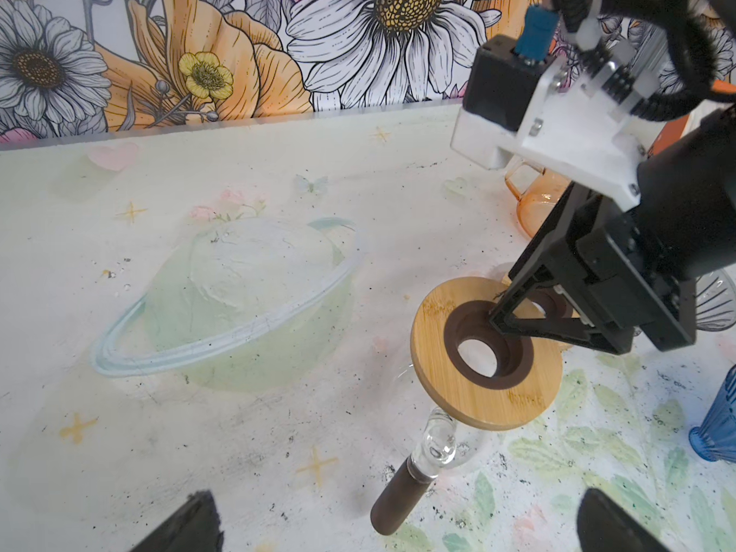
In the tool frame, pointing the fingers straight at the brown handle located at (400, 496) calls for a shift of 0.1 inches to the right and 4.6 inches down.
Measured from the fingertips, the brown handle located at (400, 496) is 5.9 inches away.
